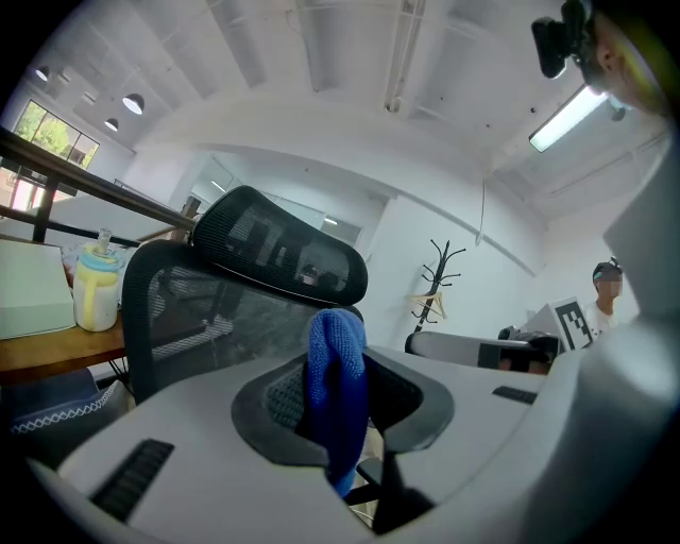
Where along the depth axis is point (x=273, y=290), counting from the camera? Answer in centimeters. Use a full sentence.
The distance from the camera to point (x=273, y=290) is 30 centimeters.
What distance is point (x=356, y=243) from the camera at? Answer in centimeters. Use a full sentence.
The camera is separated from point (x=356, y=243) by 340 centimeters.
Range to point (x=352, y=233)? Answer in centimeters. Use a full sentence.
The camera sees point (x=352, y=233) at a depth of 373 centimeters.
What is the distance between point (x=338, y=149) and point (x=468, y=279), measured point to point? Answer in centimeters. Use a full sentence.
The actual distance between point (x=338, y=149) and point (x=468, y=279) is close to 201 centimeters.
Please report the distance between the lens and point (x=391, y=176). Answer in centimeters. Use a full sentence.
Looking through the camera, point (x=391, y=176) is about 151 centimeters away.
At what distance from the camera does point (x=338, y=149) appear? Answer in centimeters. Use a full sentence.
The z-distance from the camera to point (x=338, y=149) is 157 centimeters.
